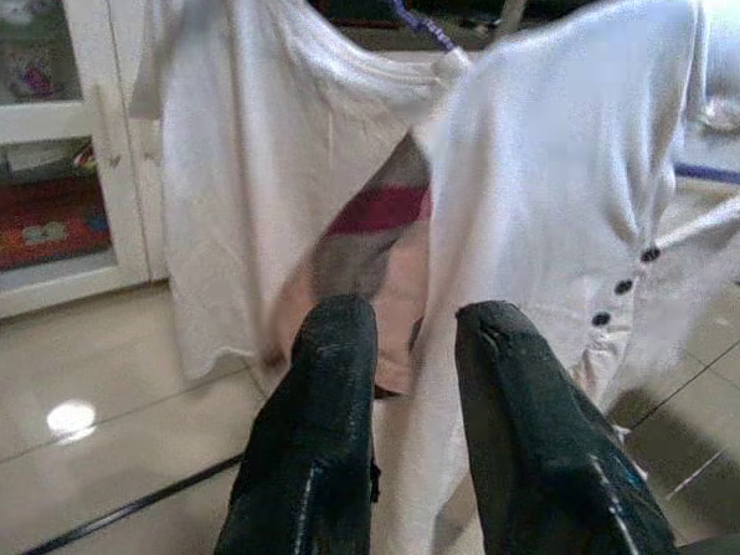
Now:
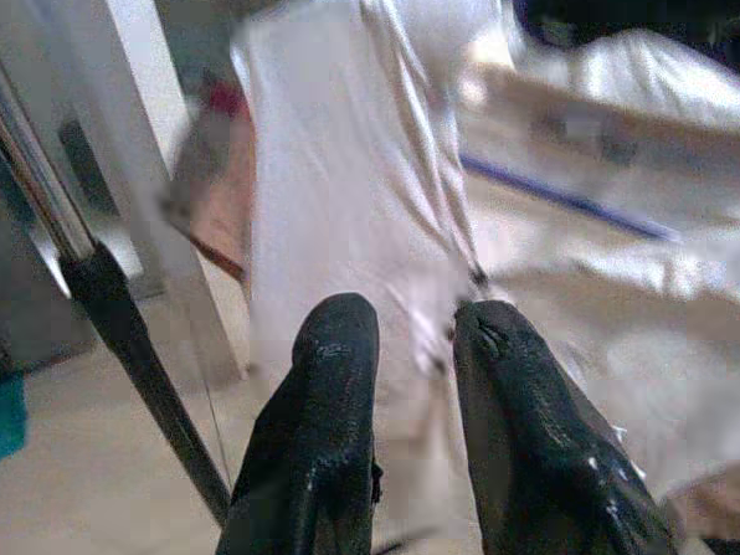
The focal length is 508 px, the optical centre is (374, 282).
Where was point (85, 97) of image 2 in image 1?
out of view
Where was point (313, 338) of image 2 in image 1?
on the gripper
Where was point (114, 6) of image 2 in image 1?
out of view
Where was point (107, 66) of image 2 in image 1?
out of view
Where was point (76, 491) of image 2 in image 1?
out of view
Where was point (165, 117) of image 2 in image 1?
out of view
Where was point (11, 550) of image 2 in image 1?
out of view
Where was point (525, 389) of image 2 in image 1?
on the gripper
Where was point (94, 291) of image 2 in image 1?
out of view
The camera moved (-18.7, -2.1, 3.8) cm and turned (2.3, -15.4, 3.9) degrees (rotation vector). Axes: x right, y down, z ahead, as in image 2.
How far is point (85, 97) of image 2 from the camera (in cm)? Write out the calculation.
Same point in image 1: out of view, so can't triangulate
Depth: about 95.1 cm
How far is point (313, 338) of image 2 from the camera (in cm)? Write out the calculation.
Same point in image 1: it moves with the camera, so can't triangulate
Depth: about 8.2 cm
